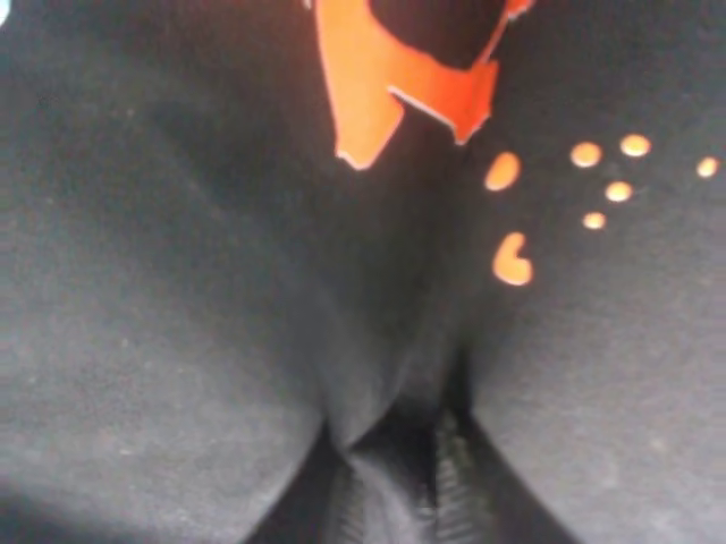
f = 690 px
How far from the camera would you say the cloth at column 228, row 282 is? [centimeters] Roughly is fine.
The camera is 12 centimeters from the cloth at column 228, row 282.
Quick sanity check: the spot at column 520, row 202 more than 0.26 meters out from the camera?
no
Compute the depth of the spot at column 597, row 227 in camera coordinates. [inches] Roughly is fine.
4 inches, roughly.
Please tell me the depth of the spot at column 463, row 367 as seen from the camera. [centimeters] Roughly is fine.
Approximately 12 centimeters.
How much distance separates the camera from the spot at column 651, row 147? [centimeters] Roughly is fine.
Roughly 10 centimeters.
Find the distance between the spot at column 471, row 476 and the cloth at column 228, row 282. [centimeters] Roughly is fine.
roughly 5 centimeters
